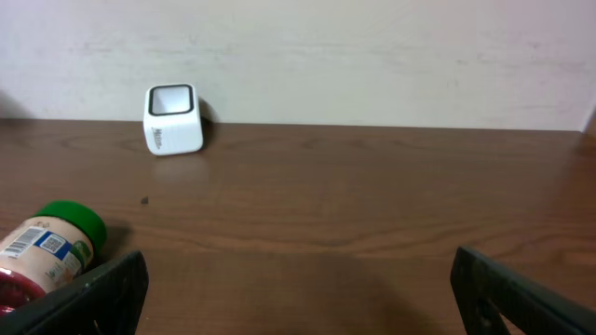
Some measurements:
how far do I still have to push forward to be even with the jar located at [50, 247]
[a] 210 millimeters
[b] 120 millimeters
[b] 120 millimeters
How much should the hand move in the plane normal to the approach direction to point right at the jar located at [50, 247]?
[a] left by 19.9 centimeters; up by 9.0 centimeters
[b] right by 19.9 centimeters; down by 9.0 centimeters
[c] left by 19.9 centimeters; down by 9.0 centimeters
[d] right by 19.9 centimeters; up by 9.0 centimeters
[c] left by 19.9 centimeters; down by 9.0 centimeters
